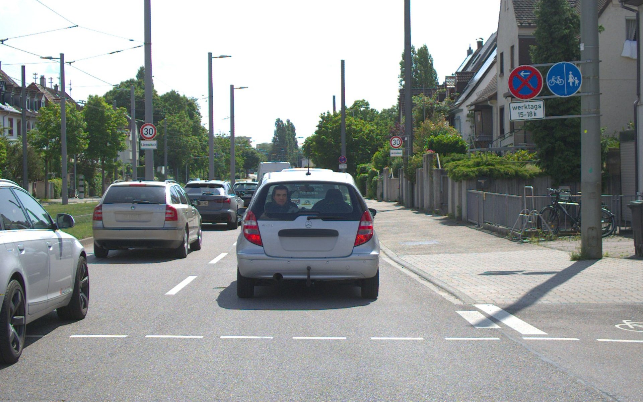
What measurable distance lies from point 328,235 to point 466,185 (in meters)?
24.7

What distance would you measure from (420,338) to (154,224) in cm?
1045

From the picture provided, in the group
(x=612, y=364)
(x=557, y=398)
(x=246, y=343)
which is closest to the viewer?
(x=557, y=398)

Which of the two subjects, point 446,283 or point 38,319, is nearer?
point 38,319

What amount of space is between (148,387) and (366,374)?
174cm

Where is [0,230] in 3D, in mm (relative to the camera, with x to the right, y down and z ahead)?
(-2435, 257, 8770)

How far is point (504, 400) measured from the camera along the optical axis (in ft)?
26.3

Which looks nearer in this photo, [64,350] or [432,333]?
[64,350]

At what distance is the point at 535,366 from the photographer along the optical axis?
945 cm

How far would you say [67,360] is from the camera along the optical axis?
9422mm

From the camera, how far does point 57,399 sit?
26.1 ft

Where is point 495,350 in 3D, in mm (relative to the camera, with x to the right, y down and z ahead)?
(1557, 1350, 10133)

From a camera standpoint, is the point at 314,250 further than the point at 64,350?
Yes

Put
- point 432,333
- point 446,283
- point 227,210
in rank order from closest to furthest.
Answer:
point 432,333
point 446,283
point 227,210

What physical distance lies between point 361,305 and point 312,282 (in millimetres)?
777

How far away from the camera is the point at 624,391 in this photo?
8.28 meters

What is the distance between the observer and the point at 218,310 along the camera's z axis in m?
13.0

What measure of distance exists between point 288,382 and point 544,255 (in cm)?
1326

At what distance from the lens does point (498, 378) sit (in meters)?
8.85

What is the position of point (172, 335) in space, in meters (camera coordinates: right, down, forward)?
(-1.40, 1.31, 10.93)

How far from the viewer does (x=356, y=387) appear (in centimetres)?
838

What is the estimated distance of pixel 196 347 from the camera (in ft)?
34.1

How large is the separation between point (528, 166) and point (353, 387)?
94.1 feet
